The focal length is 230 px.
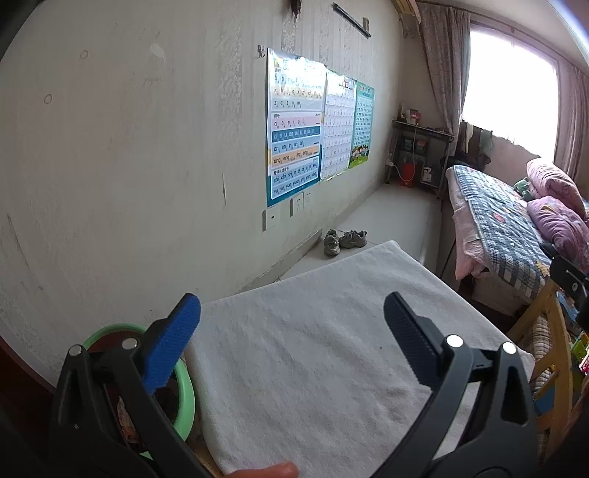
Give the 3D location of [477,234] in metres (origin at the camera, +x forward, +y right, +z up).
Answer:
(0.562, 0.608, -0.011)

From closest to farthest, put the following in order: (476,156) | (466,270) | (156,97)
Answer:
(156,97) → (466,270) → (476,156)

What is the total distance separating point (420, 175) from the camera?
2242 millimetres

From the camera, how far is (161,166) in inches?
17.85

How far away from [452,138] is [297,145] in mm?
2159

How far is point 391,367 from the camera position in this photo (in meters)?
0.28

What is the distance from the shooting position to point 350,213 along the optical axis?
166.8 centimetres

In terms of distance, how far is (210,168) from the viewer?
58.0cm

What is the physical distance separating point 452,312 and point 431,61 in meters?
2.78

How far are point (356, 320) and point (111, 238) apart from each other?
1.797ft

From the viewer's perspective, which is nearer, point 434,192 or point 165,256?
point 165,256

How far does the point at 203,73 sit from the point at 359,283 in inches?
24.41

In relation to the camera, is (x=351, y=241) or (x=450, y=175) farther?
(x=450, y=175)

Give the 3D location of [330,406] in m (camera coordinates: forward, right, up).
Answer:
(0.238, 0.051, -0.239)

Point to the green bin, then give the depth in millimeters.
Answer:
(186, 390), 222 millimeters

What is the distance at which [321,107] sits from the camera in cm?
90.6

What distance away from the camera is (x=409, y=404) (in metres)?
0.22

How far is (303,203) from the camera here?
1055mm
